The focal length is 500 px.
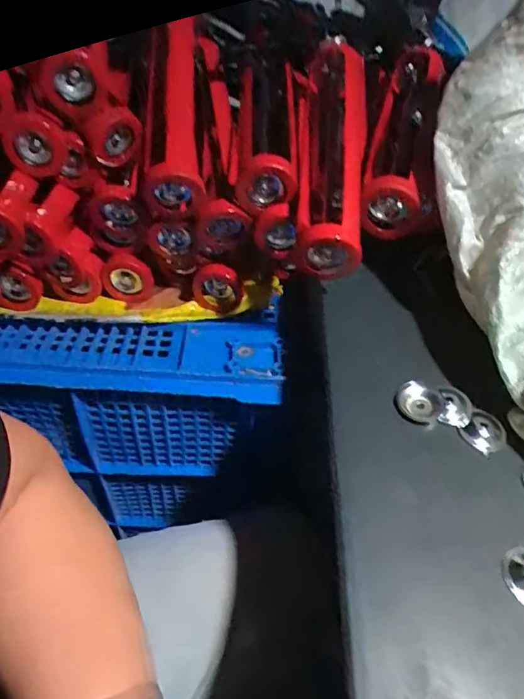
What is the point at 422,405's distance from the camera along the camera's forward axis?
36.8cm

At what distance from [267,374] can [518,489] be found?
0.22 m

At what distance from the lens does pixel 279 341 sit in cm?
51.4

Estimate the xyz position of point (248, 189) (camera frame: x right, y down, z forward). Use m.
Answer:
(-0.012, -0.138, 0.434)

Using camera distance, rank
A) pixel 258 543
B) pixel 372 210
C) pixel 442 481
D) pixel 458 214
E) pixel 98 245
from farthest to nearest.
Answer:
pixel 98 245
pixel 258 543
pixel 372 210
pixel 458 214
pixel 442 481

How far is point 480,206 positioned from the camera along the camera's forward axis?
374 mm

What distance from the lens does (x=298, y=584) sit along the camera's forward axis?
0.44 metres

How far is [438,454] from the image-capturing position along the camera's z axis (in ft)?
1.15

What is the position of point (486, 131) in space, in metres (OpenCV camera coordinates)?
(0.164, -0.159, 0.368)

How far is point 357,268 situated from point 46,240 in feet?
0.97

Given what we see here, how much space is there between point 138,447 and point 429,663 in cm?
36.4

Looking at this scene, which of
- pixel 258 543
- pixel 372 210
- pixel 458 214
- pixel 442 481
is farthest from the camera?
pixel 258 543

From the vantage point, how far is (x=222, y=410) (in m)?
0.50

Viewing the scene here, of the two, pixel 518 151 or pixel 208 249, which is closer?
pixel 518 151

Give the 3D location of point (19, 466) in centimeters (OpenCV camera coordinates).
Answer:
(-12.6, 6.0, 26.0)

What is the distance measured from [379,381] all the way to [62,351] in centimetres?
31.9

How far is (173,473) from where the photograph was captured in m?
0.57

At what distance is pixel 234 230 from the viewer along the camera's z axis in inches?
19.07

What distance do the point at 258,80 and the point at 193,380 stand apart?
297mm

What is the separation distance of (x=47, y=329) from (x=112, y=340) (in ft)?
0.23

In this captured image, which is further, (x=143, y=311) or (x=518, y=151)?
(x=143, y=311)

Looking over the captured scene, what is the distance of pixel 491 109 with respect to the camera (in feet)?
1.21

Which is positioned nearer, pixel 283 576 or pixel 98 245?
pixel 283 576
